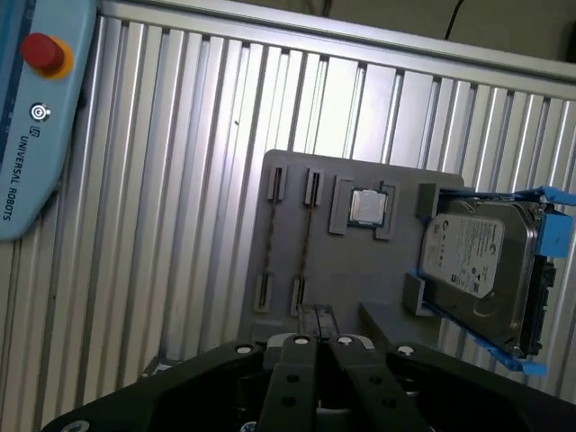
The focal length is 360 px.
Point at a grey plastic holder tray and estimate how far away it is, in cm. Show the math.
Location: (356, 265)
Endpoints: (253, 242), (416, 265)
Apparent span = sqrt((416 - 253)^2 + (265 - 242)^2) = 165 px
Real span ≈ 16.9 cm
Depth = focal length * real span / apparent span = 360 * 16.9 / 165 = 36.9 cm
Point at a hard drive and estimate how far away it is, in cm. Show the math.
Location: (484, 274)
Endpoints: (479, 334), (496, 199)
Apparent span = sqrt((496 - 479)^2 + (334 - 199)^2) = 136 px
Real span ≈ 9.9 cm
Depth = focal length * real span / apparent span = 360 * 9.9 / 136 = 26.2 cm
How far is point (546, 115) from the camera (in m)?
0.37
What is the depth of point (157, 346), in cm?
37.4
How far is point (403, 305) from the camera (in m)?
0.37
